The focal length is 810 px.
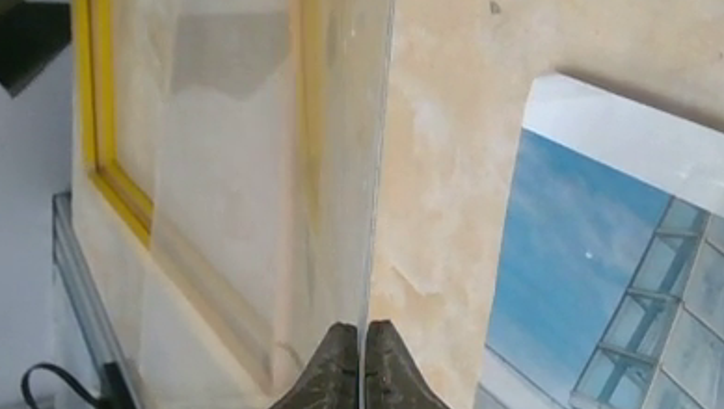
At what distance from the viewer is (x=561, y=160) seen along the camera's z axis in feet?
0.596

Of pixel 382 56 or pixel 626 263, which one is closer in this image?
pixel 626 263

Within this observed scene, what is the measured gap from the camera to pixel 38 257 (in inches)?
31.02

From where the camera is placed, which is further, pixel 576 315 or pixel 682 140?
pixel 576 315

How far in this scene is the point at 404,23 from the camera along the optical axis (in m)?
0.237

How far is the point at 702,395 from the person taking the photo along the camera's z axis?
0.155m

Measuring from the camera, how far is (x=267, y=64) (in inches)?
12.72

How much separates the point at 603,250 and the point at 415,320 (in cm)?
8.8

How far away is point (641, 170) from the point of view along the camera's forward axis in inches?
6.42

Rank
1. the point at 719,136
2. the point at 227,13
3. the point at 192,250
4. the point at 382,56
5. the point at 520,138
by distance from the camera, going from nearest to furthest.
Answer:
the point at 719,136 → the point at 520,138 → the point at 382,56 → the point at 227,13 → the point at 192,250

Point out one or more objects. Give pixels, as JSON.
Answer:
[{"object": "thin clear sheet", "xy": [229, 147]}]

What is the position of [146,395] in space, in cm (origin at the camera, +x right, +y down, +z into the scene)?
(-14.9, 13.2, 55.7)

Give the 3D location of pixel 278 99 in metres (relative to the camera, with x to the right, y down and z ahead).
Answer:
(-0.032, -0.041, 0.317)

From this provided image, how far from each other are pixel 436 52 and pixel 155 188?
0.292 meters

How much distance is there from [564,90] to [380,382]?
96 millimetres

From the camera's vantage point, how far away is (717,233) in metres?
0.149

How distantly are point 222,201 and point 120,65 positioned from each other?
0.597 feet

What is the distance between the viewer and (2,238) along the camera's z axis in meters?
0.760
